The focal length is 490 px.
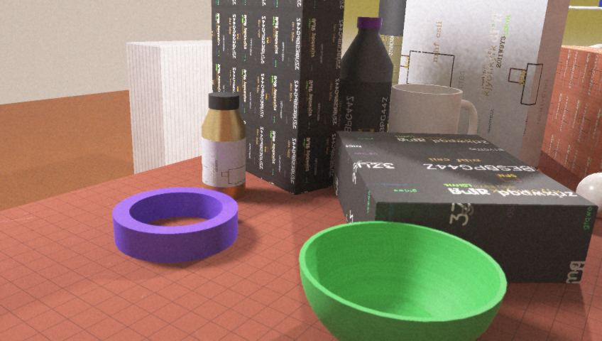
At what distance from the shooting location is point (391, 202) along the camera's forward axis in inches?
13.36

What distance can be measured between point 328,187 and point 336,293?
0.788 ft

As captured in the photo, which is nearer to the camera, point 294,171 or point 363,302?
point 363,302

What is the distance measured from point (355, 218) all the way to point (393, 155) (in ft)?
0.255

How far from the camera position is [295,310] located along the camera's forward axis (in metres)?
0.320

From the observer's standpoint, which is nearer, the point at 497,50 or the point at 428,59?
the point at 497,50

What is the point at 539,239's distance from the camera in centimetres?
35.5

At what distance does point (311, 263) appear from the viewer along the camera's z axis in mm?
305

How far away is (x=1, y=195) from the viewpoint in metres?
2.351

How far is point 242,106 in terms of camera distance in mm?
575

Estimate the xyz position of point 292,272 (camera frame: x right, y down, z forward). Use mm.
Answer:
(-7, 76, 367)

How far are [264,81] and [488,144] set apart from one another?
244 millimetres

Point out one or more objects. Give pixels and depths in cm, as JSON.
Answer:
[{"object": "bottle", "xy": [365, 81], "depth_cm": 58.7}, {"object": "bowl", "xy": [400, 283], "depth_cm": 33.3}]

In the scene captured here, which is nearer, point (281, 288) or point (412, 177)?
point (281, 288)

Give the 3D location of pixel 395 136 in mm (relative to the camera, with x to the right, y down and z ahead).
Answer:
(100, -37, 528)

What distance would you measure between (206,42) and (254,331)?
60.89 inches

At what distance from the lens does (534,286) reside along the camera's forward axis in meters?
0.362

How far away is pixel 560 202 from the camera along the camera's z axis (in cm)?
35.2
